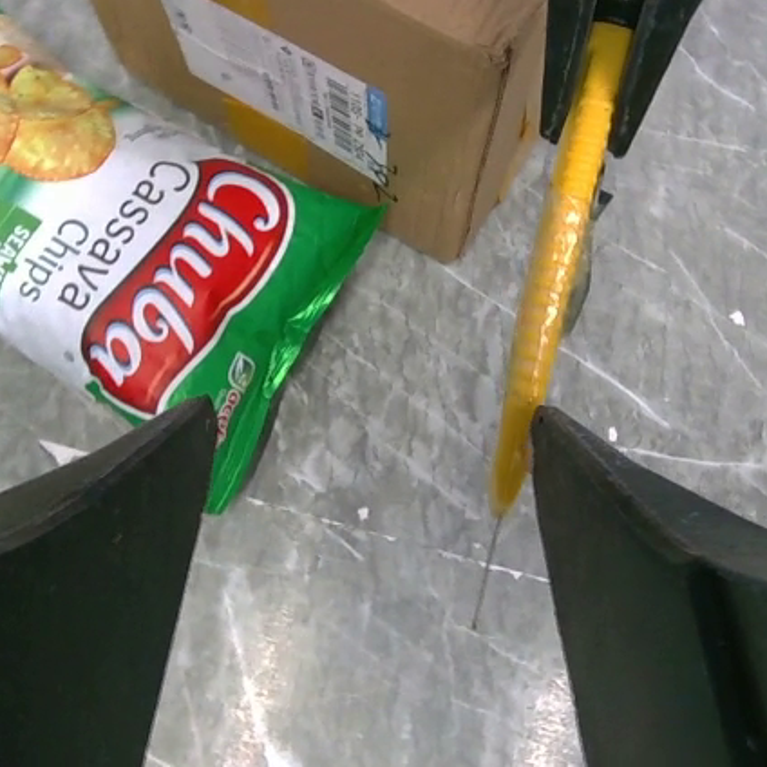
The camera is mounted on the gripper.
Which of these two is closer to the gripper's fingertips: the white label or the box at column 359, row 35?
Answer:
box
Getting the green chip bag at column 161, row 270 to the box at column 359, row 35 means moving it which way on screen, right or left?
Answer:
right
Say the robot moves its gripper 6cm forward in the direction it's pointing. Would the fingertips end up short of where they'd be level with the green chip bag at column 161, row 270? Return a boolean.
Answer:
True
